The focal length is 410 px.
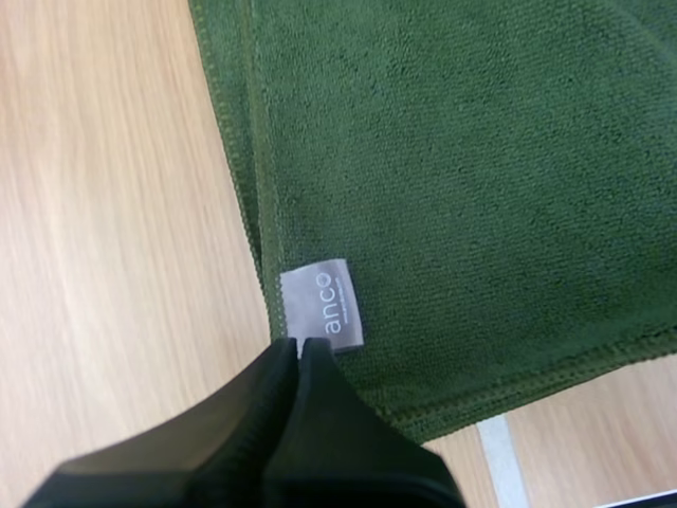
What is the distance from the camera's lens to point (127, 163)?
18.2cm

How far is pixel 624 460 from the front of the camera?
162 millimetres

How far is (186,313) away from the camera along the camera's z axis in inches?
6.97

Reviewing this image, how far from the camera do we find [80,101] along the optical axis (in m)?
0.185

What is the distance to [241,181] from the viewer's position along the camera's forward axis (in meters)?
0.175

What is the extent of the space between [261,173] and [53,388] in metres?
0.132

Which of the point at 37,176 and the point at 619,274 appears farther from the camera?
the point at 37,176

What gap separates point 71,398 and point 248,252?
0.101 metres

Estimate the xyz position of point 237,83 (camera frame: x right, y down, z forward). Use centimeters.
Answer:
(-4.7, -7.3, 17.7)

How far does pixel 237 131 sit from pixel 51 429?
0.153 m

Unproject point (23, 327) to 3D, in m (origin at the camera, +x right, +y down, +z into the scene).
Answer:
(-0.143, 0.034, 0.181)

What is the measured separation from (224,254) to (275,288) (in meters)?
0.028

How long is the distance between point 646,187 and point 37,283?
26.3 centimetres

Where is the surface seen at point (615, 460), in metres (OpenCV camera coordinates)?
(0.108, 0.084, 0.163)

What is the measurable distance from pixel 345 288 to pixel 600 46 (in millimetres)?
146

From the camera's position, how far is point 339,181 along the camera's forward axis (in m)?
0.171

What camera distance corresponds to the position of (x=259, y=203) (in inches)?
6.82

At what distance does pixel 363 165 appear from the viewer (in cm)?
17.1

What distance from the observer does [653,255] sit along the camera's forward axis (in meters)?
0.163
